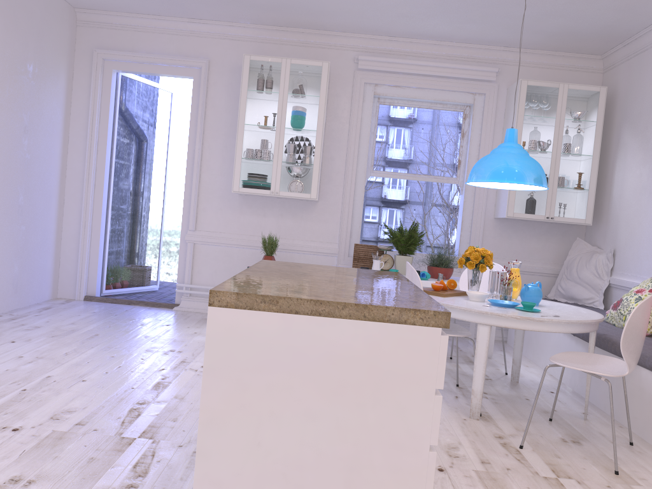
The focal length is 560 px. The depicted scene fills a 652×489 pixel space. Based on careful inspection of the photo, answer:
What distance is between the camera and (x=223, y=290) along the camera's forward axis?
1530 millimetres

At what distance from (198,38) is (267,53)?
28.0 inches

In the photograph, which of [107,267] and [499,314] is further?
[107,267]

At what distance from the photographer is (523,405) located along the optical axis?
3.58m

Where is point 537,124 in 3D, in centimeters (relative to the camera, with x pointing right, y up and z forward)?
(200, 113, 532)

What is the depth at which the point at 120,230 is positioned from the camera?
20.4ft

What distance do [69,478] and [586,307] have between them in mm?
4466

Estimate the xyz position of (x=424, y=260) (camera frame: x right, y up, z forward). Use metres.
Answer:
(0.92, -0.15, 5.26)

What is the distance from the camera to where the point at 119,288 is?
630cm

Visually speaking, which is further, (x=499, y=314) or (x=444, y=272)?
(x=444, y=272)

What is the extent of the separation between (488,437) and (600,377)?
2.10ft

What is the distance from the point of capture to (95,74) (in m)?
5.71

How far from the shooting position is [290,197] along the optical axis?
5.38m

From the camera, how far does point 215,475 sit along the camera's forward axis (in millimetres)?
1543

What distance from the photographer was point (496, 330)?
5796 millimetres

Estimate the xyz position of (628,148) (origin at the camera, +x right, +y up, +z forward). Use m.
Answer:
(2.71, 0.86, 5.07)

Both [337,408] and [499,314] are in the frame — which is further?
[499,314]

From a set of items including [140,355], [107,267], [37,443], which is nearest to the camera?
[37,443]

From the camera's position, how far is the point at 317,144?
5.35 meters

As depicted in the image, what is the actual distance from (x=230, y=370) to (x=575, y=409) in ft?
9.44

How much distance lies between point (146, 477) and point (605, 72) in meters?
5.56

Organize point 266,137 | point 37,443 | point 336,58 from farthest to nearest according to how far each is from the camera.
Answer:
1. point 336,58
2. point 266,137
3. point 37,443

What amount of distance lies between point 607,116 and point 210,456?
5.35 metres
